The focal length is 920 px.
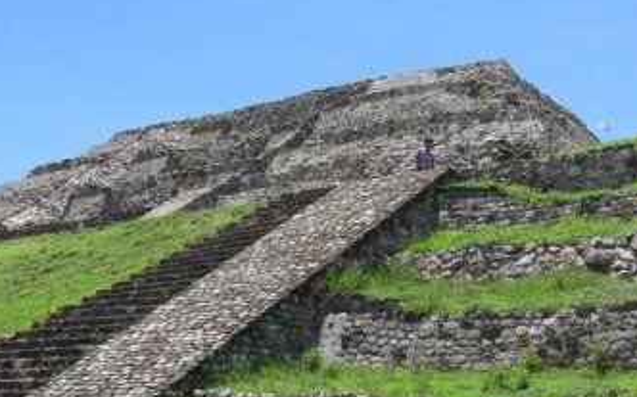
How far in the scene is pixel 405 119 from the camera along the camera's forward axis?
1004 inches

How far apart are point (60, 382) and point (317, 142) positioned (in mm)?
15054

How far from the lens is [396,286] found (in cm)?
1367

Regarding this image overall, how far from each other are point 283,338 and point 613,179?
642 centimetres

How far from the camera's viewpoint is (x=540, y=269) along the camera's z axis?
13.1 metres

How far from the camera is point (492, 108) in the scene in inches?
954

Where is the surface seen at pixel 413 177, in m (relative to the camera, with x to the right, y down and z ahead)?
(1.78, -0.40, 17.23)

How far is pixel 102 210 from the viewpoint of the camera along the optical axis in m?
30.2

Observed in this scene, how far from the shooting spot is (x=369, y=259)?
14.6 meters

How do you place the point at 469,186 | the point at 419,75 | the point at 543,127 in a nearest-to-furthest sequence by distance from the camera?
the point at 469,186, the point at 543,127, the point at 419,75

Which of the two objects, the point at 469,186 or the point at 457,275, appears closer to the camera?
the point at 457,275

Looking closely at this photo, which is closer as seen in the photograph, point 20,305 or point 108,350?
point 108,350

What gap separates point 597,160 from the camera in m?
15.6

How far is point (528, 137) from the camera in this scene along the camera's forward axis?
22119mm

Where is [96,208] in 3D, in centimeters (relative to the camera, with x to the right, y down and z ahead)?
(-720, 31, 3036)

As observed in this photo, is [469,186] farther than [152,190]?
No

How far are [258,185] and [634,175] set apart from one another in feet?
34.9

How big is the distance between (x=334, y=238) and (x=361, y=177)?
21.4 ft

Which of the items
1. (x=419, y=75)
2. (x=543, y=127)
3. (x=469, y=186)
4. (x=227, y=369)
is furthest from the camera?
(x=419, y=75)

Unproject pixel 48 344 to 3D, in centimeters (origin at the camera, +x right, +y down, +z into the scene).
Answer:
(-426, 231, 1482)

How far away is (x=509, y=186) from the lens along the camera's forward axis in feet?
53.5

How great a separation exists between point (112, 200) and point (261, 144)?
5.68 meters

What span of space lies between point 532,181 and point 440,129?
8.21 metres
